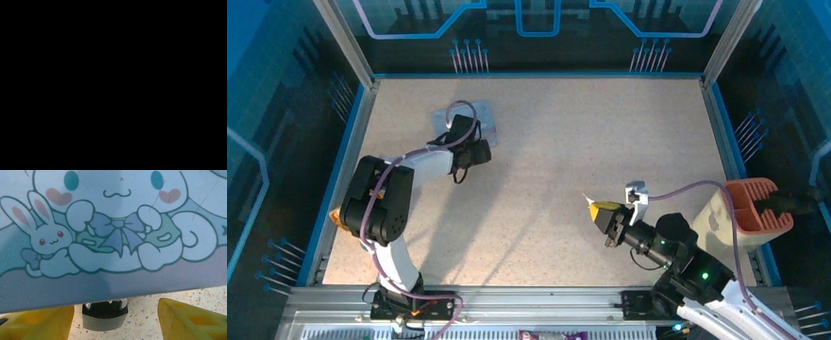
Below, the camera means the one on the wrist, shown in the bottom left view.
Are my finger tips less than 3.8 inches off from the pale blue-grey cartoon-print tin located at <113, 240>? Answer yes or no.
Answer: yes
